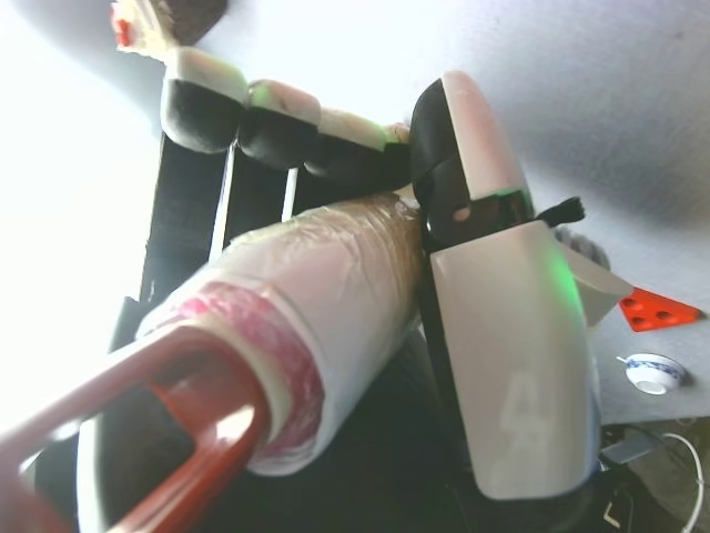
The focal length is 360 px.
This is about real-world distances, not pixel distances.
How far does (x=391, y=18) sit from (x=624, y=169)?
0.15 metres

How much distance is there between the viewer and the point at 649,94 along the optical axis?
0.474 ft

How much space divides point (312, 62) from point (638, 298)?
0.29 m

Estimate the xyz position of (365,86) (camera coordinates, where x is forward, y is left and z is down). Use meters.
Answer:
(0.240, -0.006, -0.137)

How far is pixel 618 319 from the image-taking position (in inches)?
11.13

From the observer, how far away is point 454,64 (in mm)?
189

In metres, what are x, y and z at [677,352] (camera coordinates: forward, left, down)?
(0.270, -0.257, 0.053)

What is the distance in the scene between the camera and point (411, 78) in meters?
0.21

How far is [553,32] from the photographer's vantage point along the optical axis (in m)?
0.15

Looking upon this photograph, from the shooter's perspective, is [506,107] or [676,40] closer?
[676,40]

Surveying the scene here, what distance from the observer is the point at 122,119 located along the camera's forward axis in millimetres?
307

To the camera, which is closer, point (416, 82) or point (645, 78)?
point (645, 78)

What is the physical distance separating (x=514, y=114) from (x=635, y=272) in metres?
0.14

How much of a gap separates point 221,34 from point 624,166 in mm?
314

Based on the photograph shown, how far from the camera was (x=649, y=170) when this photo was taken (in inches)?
6.72

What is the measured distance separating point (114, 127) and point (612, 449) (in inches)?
26.66

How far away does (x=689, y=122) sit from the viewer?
0.470 ft

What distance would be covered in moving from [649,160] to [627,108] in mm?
31

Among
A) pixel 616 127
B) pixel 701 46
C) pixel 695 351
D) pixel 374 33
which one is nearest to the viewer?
pixel 701 46

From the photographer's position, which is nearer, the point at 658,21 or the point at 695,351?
the point at 658,21

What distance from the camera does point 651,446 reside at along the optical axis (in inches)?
16.87

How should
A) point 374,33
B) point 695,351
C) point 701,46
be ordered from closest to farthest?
point 701,46
point 374,33
point 695,351

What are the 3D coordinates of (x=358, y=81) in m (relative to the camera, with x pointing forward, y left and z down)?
(0.240, -0.001, -0.141)
